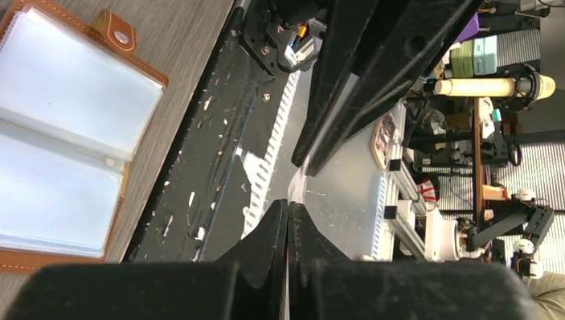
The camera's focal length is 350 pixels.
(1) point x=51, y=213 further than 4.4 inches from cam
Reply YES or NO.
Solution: YES
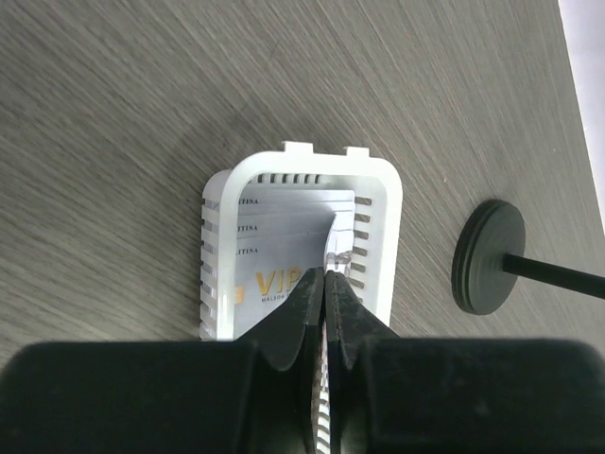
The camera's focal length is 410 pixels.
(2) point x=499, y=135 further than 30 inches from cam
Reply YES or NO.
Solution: NO
